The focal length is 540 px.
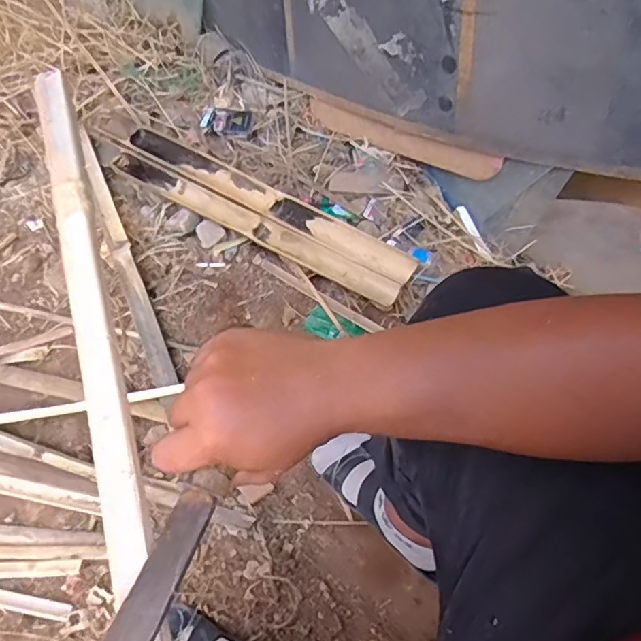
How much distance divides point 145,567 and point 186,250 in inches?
31.38

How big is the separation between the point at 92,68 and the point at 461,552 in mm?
1296

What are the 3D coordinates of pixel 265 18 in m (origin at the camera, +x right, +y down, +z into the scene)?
(-0.115, -0.634, 1.141)

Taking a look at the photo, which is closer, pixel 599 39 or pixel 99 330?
pixel 99 330

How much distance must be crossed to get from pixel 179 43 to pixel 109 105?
0.271 metres

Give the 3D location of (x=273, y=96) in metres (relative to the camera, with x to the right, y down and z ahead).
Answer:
(-0.102, -0.488, 1.187)

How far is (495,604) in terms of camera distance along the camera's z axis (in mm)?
366

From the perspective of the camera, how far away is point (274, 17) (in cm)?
111.8

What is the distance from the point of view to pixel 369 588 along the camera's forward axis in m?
0.738

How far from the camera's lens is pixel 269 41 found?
116.9 centimetres

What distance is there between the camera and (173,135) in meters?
1.141

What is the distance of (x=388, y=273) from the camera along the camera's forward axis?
3.058ft

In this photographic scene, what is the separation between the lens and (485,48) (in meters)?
0.787

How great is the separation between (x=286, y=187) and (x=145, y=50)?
53.9 centimetres

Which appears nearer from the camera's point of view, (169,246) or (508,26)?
(508,26)

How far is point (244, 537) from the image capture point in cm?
75.8

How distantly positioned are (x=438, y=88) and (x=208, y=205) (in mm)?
460

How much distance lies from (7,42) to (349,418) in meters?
1.354

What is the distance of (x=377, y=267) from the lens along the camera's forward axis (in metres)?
0.939

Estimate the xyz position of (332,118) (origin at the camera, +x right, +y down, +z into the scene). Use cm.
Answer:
(2.5, -41.5, 111.8)

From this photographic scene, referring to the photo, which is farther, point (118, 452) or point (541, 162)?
point (541, 162)

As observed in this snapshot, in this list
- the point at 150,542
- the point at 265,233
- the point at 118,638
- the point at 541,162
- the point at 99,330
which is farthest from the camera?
the point at 265,233

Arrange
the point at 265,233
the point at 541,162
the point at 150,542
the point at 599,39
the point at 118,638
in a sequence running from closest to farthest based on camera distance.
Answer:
the point at 118,638 → the point at 150,542 → the point at 599,39 → the point at 541,162 → the point at 265,233
